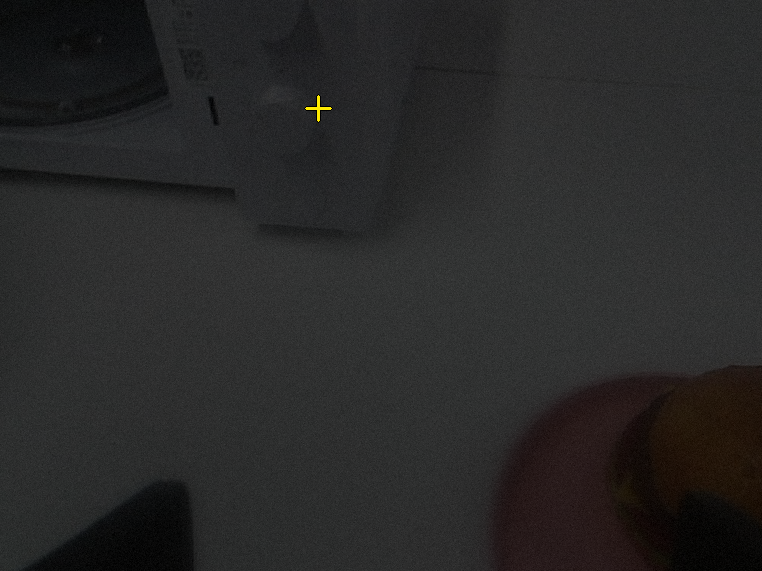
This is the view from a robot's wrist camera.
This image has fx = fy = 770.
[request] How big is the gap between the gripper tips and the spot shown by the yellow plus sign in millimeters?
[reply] 395 mm
